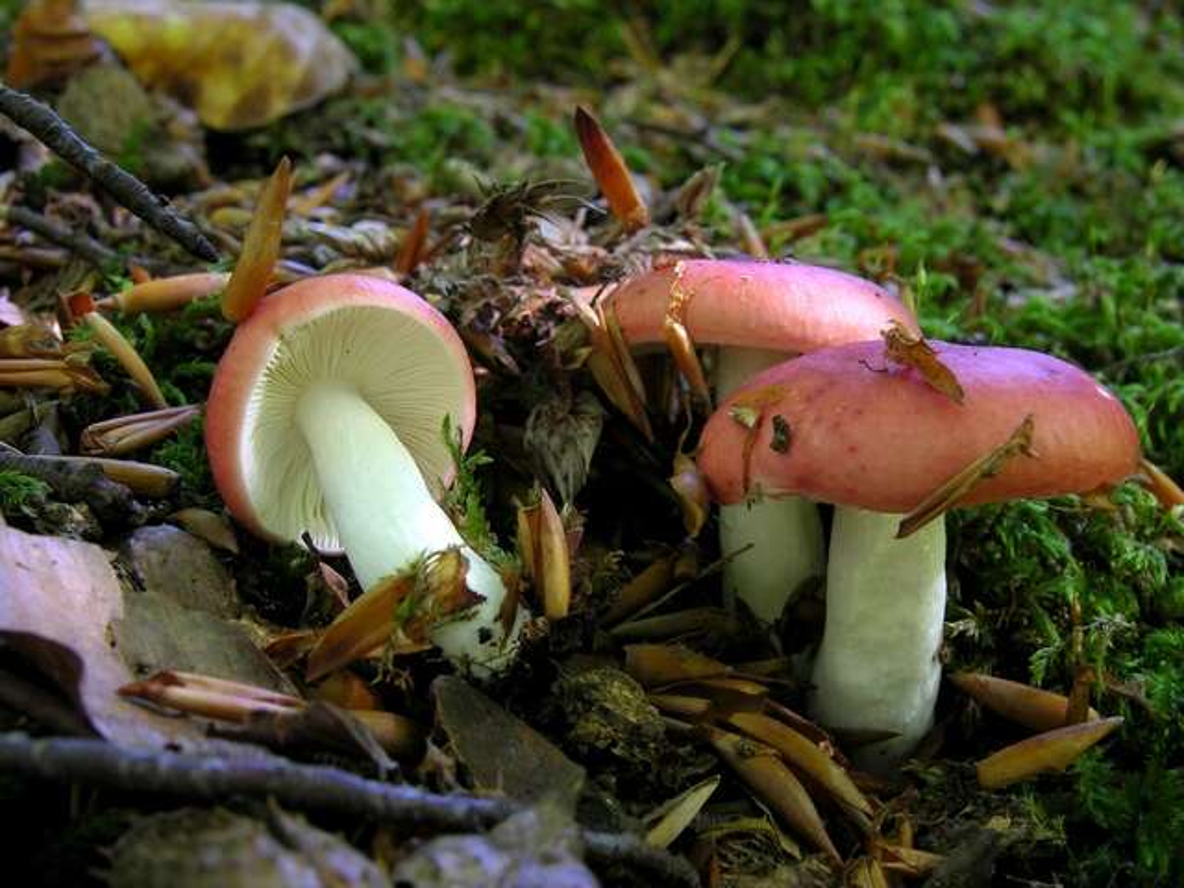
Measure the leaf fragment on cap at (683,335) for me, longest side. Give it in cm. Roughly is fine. 2 cm
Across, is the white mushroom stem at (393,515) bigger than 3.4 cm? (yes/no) No
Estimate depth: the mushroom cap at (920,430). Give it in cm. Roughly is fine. 19 cm
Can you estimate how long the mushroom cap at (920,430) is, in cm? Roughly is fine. 5 cm
